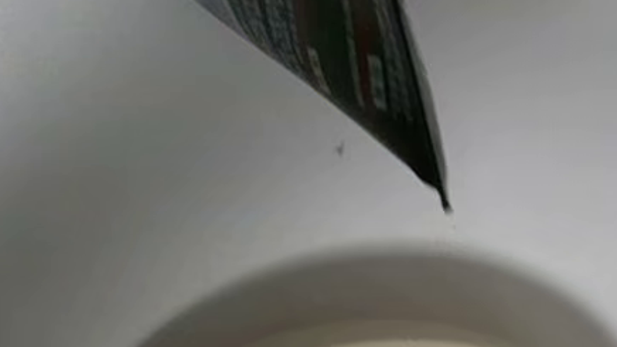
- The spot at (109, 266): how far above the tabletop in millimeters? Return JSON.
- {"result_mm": 0}
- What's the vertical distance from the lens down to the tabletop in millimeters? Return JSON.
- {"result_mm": 251}
